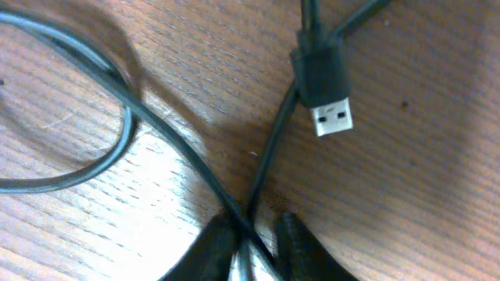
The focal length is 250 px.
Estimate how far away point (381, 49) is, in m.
0.082
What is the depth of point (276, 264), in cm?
9.3
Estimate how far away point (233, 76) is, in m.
0.084
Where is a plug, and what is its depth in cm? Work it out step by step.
Location: (318, 58)
Edge pixels: (294, 71), (344, 61)
Span in pixels = sqrt((344 - 294)**2 + (71 - 61)**2) = 51 px
Physical span ~ 1.6 cm
Depth = focal length * physical span / span in pixels = 250 * 1.6 / 51 = 7.8 cm
